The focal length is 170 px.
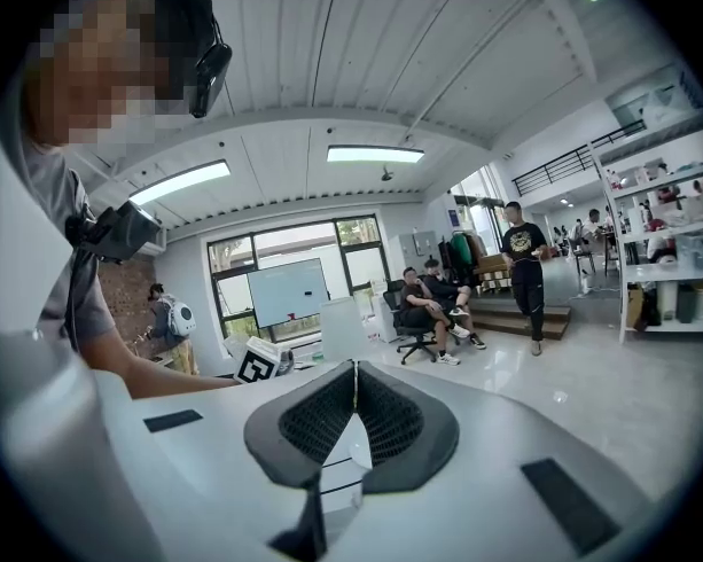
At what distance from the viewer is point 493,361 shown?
1506 mm

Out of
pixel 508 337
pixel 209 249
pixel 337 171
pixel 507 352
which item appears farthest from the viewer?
pixel 209 249

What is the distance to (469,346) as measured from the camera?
2002mm

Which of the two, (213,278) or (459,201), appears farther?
(459,201)

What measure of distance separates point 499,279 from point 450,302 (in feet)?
5.465

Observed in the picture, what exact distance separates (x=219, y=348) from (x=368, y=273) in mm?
3255

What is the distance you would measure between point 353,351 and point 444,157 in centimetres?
335.4

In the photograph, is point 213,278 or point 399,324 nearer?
point 399,324

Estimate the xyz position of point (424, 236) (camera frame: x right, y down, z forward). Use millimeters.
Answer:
(1421, -856, 3158)

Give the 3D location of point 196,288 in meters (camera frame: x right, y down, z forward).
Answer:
(-2.796, 0.143, 2.546)

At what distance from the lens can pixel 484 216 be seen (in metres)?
4.337

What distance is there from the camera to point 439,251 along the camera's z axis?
10.877 ft

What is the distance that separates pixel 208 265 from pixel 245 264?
74.5 centimetres

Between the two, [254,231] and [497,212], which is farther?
[497,212]

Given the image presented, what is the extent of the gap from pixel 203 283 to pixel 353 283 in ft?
9.470

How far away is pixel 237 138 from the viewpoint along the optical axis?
1.284 meters

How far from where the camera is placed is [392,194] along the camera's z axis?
3.473 metres

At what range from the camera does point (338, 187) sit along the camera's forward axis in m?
2.888

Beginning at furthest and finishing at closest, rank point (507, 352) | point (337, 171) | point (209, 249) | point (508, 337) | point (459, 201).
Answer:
point (459, 201) > point (209, 249) > point (337, 171) > point (508, 337) > point (507, 352)

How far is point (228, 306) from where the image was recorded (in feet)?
9.707

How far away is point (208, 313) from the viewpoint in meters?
2.586

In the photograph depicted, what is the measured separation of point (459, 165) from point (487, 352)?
305.6 centimetres

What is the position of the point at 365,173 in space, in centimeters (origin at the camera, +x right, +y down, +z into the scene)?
(22.4, -178.6, 261.3)
